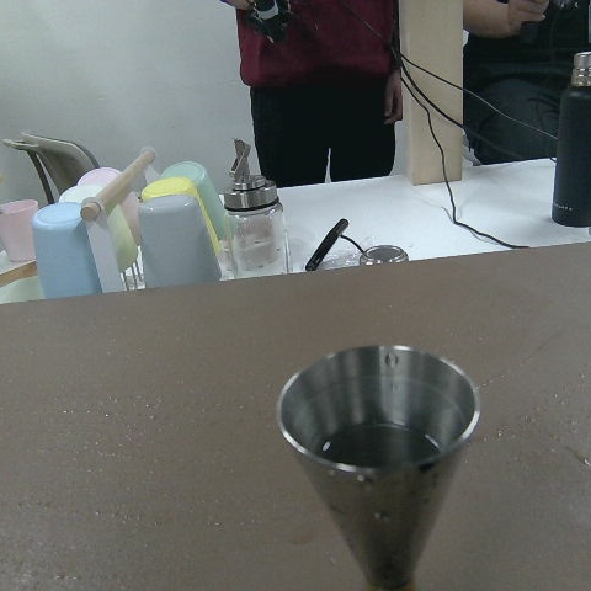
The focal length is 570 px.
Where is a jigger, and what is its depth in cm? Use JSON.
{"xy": [377, 419], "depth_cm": 15.5}
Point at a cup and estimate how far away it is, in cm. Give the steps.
Pixel: (10, 224)
Edge pixels: (12, 202), (12, 261)
Size in the image = 261 - 202 = 59 px
Actual size ≈ 9.4 cm
Depth = focal length * actual size / size in the image = 570 * 9.4 / 59 = 90.8 cm
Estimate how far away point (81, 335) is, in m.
0.43
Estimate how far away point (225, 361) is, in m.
0.38
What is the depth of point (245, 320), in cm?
42.7
